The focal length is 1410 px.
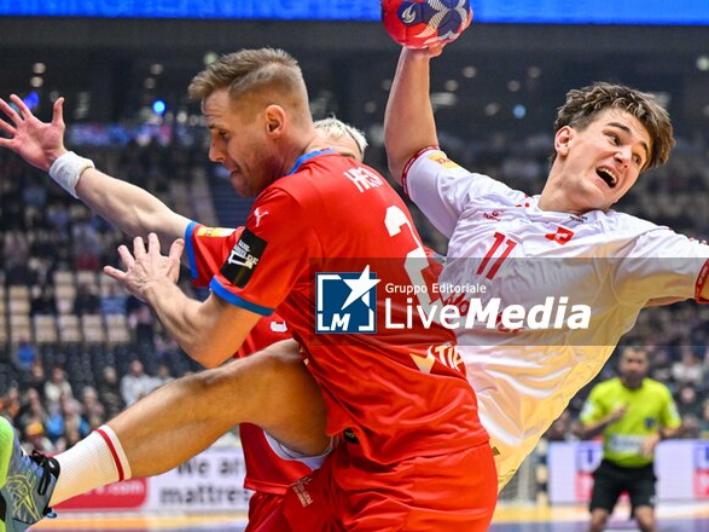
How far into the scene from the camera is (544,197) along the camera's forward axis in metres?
4.79

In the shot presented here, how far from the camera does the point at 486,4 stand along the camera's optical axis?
101 feet

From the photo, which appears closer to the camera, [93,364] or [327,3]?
[93,364]

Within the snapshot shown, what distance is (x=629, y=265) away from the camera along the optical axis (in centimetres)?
436

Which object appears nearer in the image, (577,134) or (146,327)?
(577,134)

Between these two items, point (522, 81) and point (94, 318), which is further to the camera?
point (522, 81)

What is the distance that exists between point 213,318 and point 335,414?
47 centimetres

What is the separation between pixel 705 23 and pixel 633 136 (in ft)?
91.4

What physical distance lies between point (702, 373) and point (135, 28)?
1409 centimetres

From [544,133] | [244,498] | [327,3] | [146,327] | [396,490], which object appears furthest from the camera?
[544,133]

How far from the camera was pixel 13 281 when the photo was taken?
25441 mm

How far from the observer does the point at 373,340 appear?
4.10 metres

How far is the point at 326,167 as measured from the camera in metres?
4.18

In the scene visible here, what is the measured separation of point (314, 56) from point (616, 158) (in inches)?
1092

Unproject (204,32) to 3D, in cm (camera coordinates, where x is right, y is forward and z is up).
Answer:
(-315, 3003, 493)

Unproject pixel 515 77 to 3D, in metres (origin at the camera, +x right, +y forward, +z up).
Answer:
(4.16, 36.42, 4.86)

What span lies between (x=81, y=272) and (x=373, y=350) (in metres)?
22.7

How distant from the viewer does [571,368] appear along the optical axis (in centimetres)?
455

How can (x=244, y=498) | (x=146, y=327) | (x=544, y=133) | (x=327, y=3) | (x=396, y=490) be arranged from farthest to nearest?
(x=544, y=133) → (x=327, y=3) → (x=146, y=327) → (x=244, y=498) → (x=396, y=490)

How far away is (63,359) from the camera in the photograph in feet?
75.4

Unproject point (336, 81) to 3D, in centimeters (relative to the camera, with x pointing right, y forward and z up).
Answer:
(-42, 3336, 434)

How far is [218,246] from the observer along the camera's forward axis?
199 inches

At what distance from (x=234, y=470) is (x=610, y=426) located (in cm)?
891
